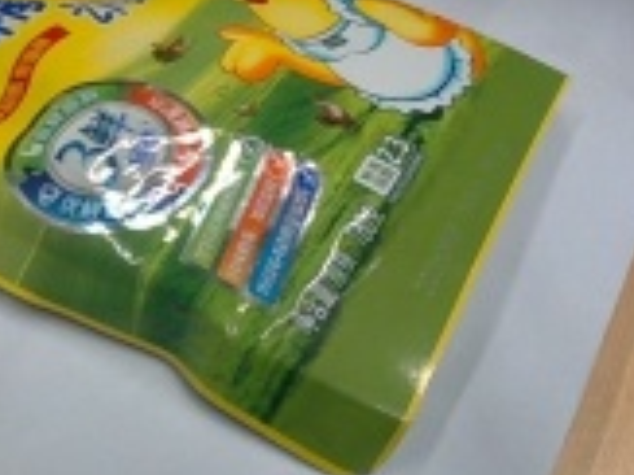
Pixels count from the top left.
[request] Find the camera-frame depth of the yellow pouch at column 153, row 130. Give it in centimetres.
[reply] around 17.6 centimetres
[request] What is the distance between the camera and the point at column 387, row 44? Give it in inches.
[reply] around 8.0 inches
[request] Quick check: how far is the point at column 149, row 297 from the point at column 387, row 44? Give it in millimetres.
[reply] around 86 millimetres
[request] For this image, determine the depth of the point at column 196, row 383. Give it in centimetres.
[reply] around 16.5 centimetres
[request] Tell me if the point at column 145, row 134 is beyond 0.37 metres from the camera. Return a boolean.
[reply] false
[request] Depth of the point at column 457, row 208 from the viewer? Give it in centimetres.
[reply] around 18.1 centimetres
